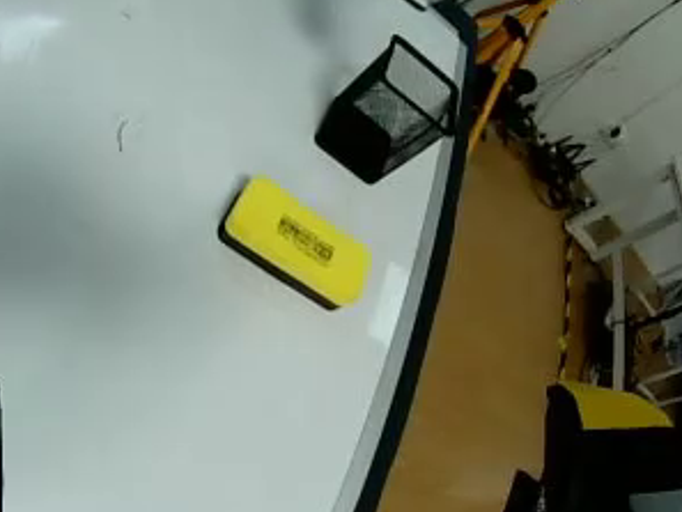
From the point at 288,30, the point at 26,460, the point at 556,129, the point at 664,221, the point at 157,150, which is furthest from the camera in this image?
the point at 556,129

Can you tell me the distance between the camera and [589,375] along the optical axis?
2172 millimetres

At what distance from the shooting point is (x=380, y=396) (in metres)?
0.366

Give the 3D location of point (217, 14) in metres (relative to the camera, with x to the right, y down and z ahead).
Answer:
(-0.113, -0.225, 0.402)

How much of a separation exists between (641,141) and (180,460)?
3113 mm

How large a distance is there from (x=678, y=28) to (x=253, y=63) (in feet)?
8.665

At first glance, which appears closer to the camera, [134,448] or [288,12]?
[134,448]

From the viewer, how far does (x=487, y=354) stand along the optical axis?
173.7cm

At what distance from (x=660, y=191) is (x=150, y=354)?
11.027ft

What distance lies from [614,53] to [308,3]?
242.5cm

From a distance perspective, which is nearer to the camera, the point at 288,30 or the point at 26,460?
the point at 26,460

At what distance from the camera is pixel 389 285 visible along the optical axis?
0.411 m

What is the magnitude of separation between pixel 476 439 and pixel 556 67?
197.3 centimetres

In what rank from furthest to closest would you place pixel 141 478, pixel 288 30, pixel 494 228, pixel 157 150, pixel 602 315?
pixel 602 315 → pixel 494 228 → pixel 288 30 → pixel 157 150 → pixel 141 478

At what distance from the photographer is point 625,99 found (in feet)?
7.780

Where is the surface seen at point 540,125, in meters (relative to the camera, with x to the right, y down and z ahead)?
(1.234, -0.744, 2.693)

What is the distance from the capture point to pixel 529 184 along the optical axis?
242.1 cm

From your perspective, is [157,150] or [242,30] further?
[242,30]

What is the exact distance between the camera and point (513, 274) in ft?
6.594

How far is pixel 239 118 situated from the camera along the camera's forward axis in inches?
14.78

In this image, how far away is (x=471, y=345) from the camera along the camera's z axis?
66.65 inches

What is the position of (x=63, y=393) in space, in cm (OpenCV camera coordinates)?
(-15.0, 8.3, 23.2)

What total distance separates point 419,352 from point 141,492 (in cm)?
25.6
